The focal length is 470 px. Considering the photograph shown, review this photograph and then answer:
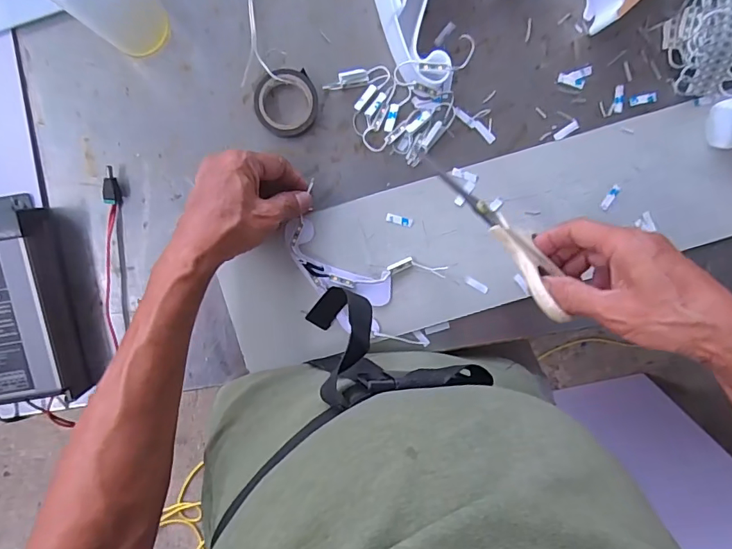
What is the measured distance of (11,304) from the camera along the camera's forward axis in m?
0.38

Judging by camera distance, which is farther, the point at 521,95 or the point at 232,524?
the point at 521,95

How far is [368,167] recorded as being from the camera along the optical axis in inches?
17.69

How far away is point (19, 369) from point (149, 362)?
174mm

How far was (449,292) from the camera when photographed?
0.47 metres

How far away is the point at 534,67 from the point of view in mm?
459

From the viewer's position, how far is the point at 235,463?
1.084 ft

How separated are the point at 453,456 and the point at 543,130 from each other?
34.1cm

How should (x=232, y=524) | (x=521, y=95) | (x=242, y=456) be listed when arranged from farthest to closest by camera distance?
(x=521, y=95), (x=242, y=456), (x=232, y=524)

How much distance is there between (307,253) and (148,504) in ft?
0.80

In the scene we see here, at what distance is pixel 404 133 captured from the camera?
446mm

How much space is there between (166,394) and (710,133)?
1.765 ft

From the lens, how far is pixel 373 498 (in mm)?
237

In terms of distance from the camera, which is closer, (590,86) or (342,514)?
(342,514)

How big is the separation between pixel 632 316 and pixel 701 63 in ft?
0.93

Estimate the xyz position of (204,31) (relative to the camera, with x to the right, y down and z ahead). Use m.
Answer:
(-0.149, -0.223, 0.421)

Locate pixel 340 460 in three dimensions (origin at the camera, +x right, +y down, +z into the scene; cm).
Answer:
(-1.5, 10.2, 25.8)

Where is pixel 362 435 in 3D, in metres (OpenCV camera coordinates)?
(-0.003, 0.091, 0.267)

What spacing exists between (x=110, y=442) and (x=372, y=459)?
16.8cm

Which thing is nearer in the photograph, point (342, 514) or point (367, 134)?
point (342, 514)

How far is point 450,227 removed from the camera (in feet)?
1.51

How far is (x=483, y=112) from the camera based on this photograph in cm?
45.8

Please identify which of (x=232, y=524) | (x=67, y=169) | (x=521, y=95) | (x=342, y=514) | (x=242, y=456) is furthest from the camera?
(x=521, y=95)
